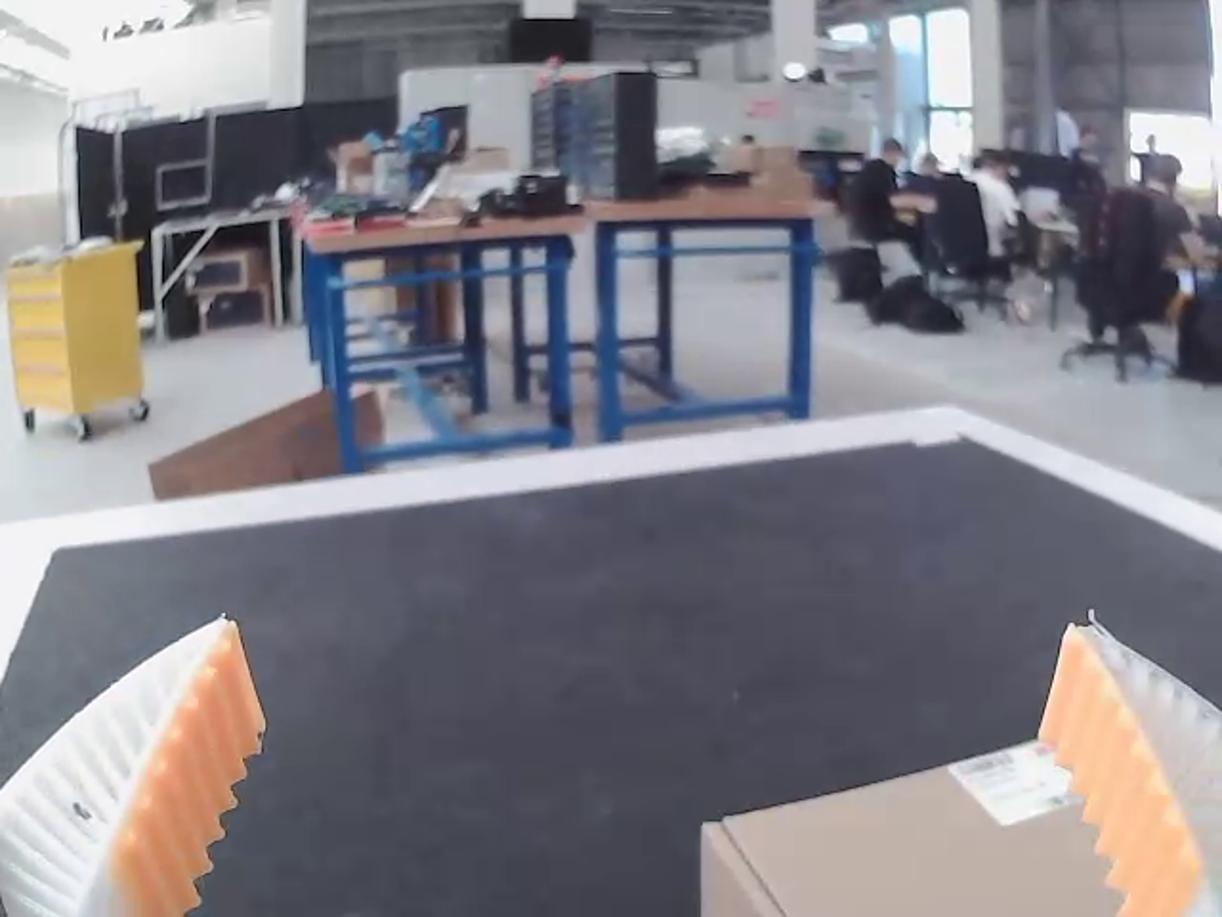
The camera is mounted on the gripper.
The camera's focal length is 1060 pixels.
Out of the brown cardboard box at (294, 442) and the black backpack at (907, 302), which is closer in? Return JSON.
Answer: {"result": "brown cardboard box"}
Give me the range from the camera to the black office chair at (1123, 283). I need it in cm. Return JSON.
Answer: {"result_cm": 532}
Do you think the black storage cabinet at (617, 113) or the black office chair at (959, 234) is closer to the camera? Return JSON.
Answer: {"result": "black storage cabinet"}
